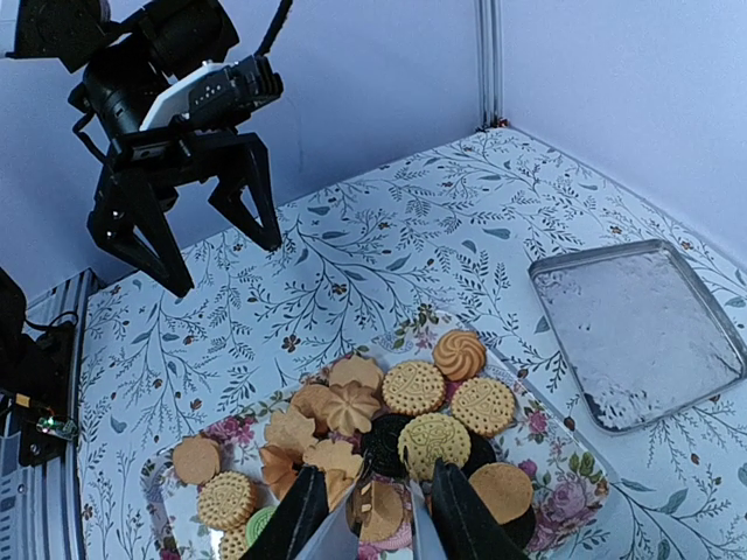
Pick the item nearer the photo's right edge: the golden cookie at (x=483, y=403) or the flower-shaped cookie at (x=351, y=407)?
the golden cookie
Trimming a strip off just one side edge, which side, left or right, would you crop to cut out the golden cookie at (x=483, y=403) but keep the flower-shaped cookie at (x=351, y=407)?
right
